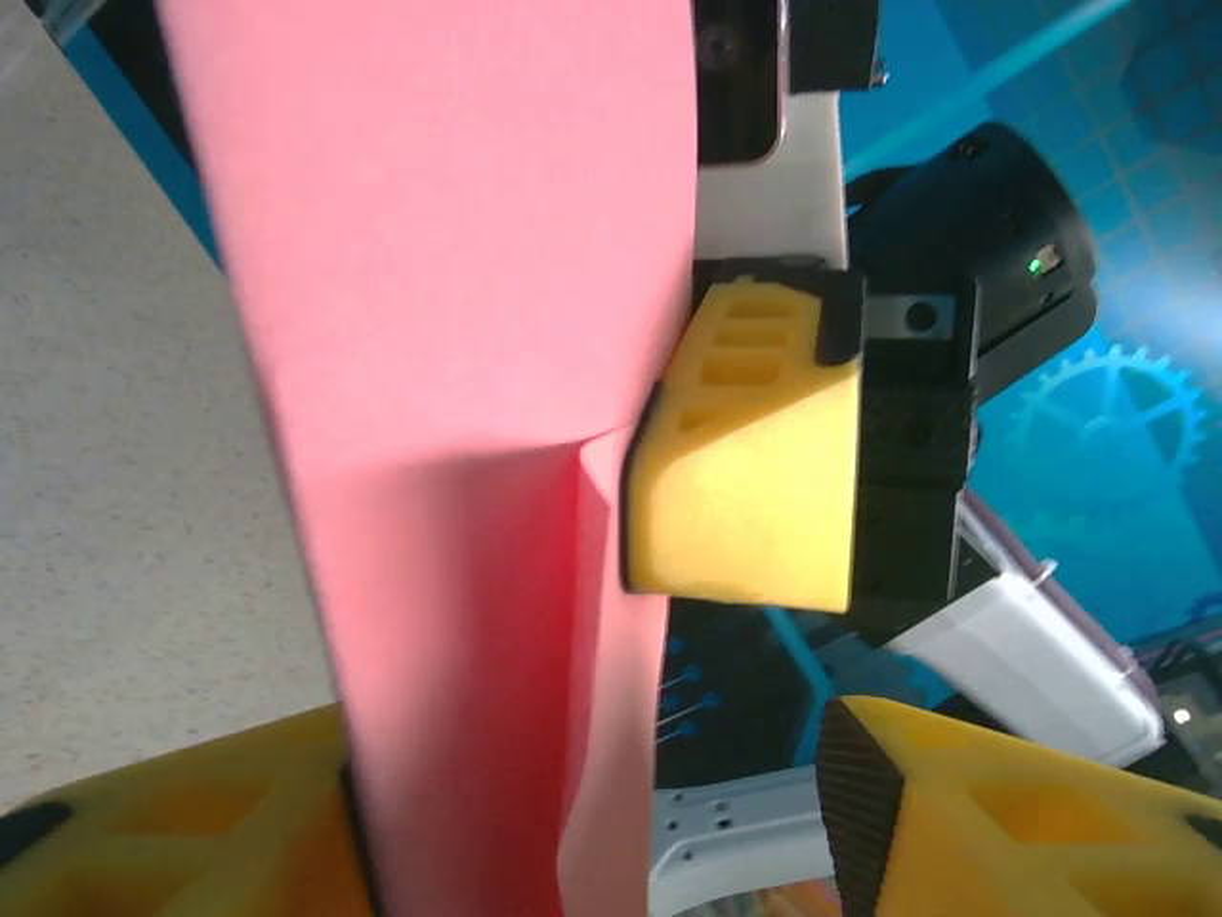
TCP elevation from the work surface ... 0.344m.
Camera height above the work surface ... 0.386m.
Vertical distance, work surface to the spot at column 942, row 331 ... 0.412m.
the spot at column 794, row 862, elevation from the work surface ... 0.249m.
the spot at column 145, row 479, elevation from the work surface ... 0.000m.
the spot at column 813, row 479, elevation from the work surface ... 0.379m.
